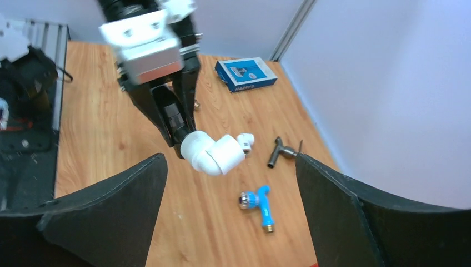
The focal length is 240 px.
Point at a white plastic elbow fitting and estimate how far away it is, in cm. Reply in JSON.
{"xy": [213, 156], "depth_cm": 23.0}
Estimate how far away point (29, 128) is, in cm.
45.9
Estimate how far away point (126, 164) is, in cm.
50.0
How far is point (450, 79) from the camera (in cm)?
50.4
